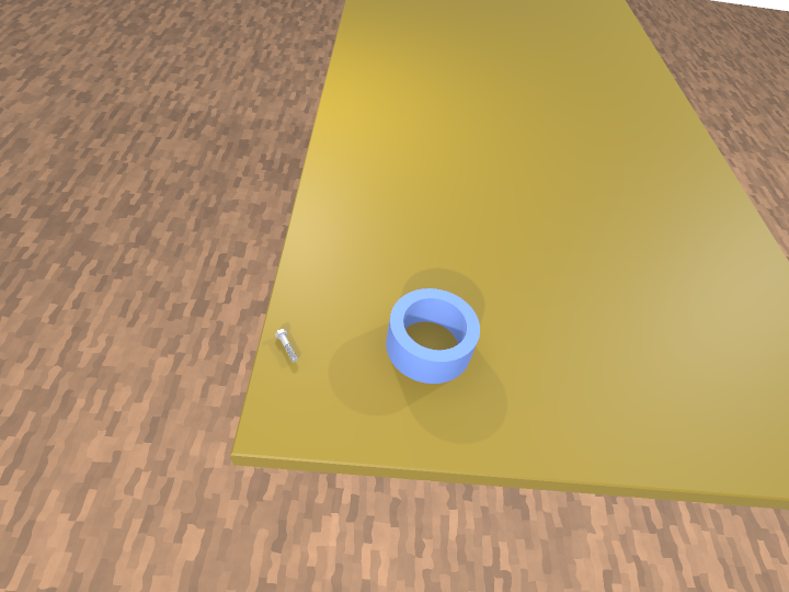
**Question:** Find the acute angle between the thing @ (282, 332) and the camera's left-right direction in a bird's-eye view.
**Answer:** roughly 60°

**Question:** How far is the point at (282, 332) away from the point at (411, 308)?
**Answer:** roughly 15.9cm

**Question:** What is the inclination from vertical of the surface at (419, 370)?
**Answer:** roughly 0°

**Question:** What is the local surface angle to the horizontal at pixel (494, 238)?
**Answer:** roughly 0°

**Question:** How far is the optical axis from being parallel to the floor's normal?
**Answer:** roughly 40°

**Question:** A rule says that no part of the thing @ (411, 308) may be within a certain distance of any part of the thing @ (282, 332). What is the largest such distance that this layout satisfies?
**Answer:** roughly 10.8cm

